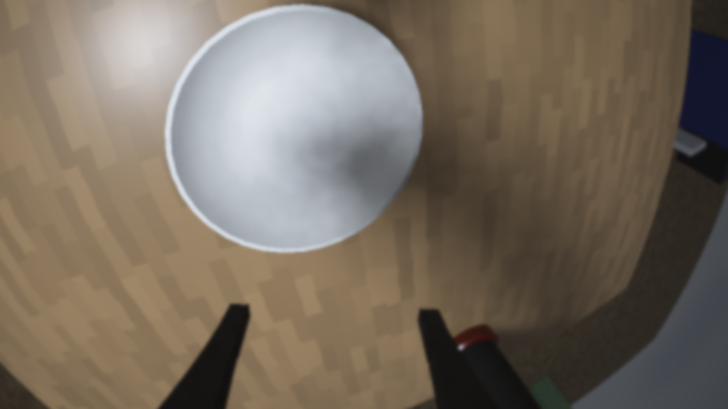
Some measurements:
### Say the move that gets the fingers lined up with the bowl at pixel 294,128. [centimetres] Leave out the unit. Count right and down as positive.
-3.1, -3.4

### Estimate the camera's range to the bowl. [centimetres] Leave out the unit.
25.4

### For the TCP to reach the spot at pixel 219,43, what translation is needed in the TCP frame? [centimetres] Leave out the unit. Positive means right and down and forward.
-6.5, -9.7, +9.9

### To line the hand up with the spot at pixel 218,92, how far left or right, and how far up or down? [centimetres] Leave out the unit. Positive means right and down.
-7.6, -6.5

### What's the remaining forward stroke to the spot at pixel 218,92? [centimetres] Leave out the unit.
12.3

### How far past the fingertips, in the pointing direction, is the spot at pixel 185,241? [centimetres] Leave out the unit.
13.1

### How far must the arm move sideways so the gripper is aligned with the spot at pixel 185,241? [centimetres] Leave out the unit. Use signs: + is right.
-12.3

